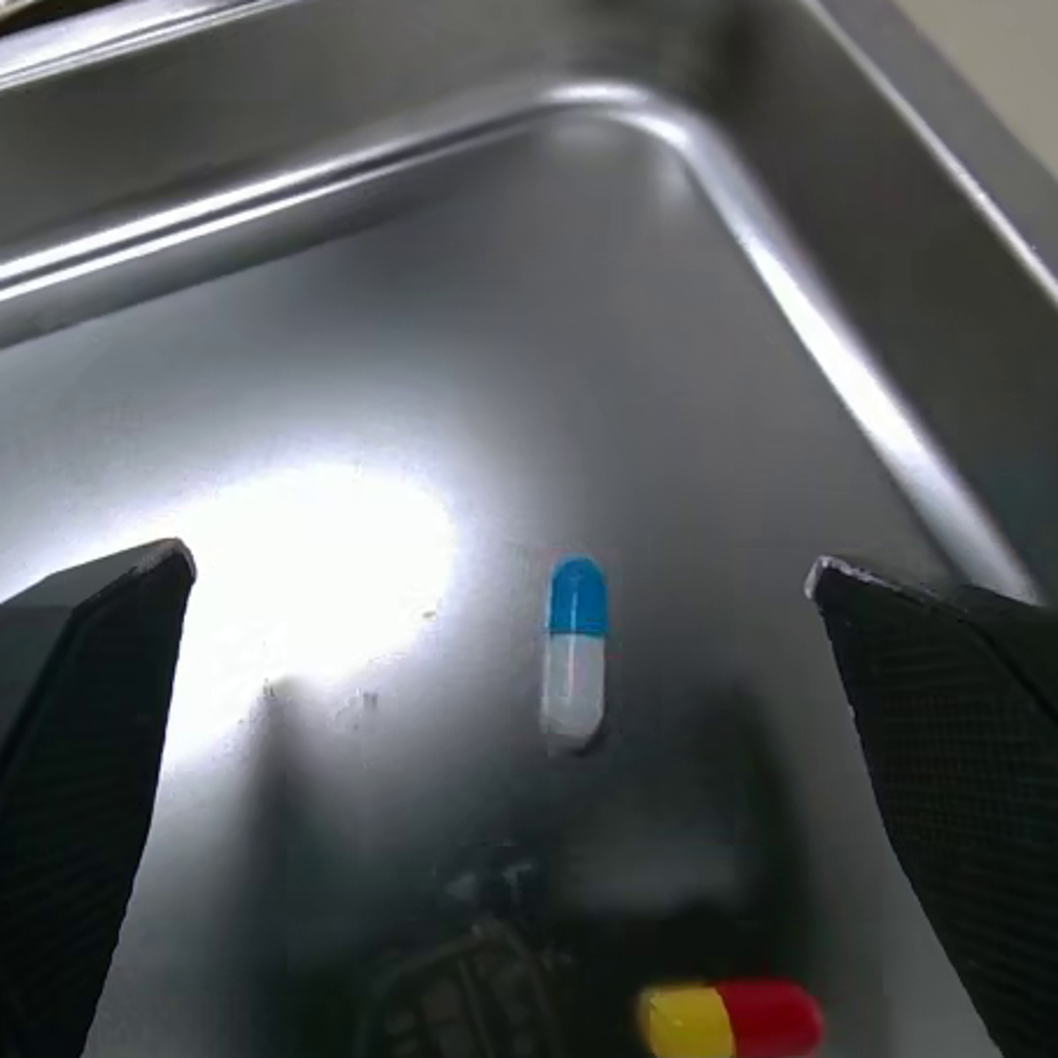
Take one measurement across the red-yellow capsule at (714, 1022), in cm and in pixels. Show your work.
Actual size ≈ 2.0 cm
Endpoints: (639, 1026), (821, 1017)
Apparent size = √((821 − 639)² + (1026 − 1017)²) = 182 px
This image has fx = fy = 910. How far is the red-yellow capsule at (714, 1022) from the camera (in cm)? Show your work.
Depth = focal length × actual size / apparent size = 910 × 2.0 / 182 = 10.0 cm
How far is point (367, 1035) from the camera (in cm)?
10.5
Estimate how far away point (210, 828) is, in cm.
11.7
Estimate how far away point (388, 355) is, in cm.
15.0
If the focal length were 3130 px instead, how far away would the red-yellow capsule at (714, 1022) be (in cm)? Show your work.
Depth = focal length × actual size / apparent size = 3130 × 2.0 / 182 = 34.4 cm
